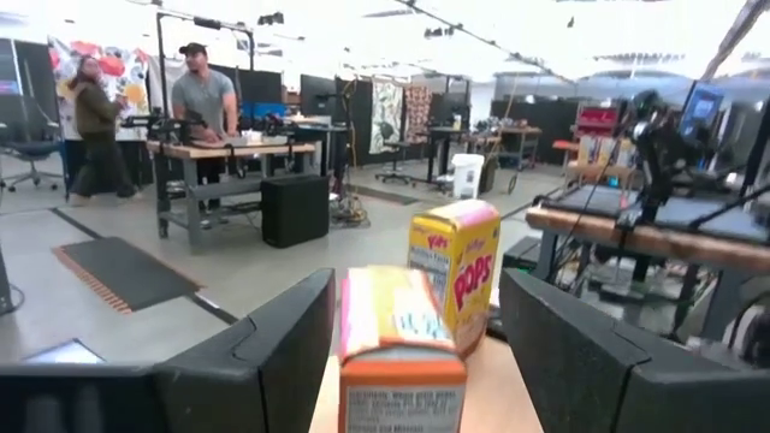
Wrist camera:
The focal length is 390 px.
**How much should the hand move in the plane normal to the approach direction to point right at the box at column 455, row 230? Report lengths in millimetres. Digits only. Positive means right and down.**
36, 43

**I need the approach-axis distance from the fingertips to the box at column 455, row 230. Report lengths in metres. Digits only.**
0.153

